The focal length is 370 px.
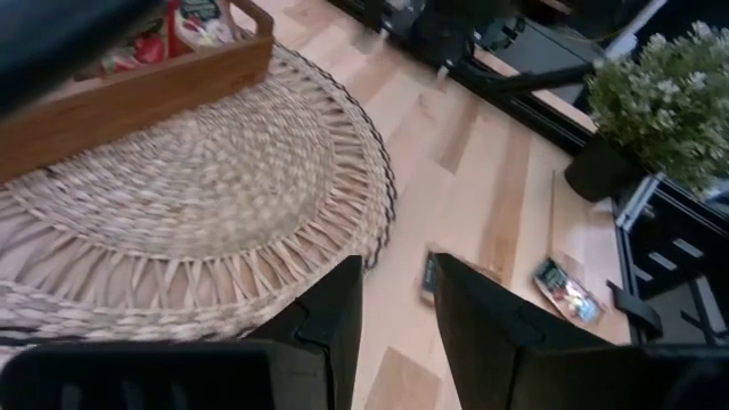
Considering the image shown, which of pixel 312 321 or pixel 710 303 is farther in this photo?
pixel 710 303

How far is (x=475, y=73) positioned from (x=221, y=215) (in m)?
0.45

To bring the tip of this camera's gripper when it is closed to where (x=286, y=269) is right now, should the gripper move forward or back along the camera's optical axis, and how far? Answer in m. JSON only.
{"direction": "forward", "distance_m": 0.158}

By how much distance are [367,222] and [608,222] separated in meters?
0.37

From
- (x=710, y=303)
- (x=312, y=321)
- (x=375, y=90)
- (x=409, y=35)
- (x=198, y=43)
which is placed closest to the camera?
(x=312, y=321)

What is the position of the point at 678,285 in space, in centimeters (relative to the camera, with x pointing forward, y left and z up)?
(62.5, -53.4, -13.2)

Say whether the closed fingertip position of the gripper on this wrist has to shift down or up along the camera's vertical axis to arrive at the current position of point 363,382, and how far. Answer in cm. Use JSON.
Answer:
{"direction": "down", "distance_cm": 9.5}

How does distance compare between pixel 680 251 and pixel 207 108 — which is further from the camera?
pixel 680 251

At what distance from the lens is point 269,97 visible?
14.62 inches

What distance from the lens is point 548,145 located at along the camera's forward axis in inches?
22.12

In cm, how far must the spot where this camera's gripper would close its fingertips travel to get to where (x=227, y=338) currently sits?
16.1

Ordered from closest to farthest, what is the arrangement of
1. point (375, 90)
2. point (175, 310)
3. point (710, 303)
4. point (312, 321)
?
point (312, 321)
point (175, 310)
point (375, 90)
point (710, 303)

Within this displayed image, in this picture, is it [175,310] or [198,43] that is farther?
[198,43]

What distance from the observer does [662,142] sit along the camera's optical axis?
391 millimetres

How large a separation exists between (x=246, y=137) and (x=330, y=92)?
128 millimetres

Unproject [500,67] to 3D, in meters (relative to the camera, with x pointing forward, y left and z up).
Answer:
(0.655, -0.239, 0.251)

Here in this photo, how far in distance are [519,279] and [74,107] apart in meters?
0.38

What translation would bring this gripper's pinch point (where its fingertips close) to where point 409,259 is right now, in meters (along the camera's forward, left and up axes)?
(0.211, -0.027, -0.025)

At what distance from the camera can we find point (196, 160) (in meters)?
0.29

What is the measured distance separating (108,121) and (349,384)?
0.27 meters

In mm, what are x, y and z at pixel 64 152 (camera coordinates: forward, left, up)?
(245, 203, 38)

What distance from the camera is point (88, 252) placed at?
222 mm

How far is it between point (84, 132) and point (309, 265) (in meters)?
0.18

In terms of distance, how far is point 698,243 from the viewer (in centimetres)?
57.1

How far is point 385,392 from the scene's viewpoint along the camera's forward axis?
244mm

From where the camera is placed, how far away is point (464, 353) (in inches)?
3.22

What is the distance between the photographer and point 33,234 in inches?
8.52
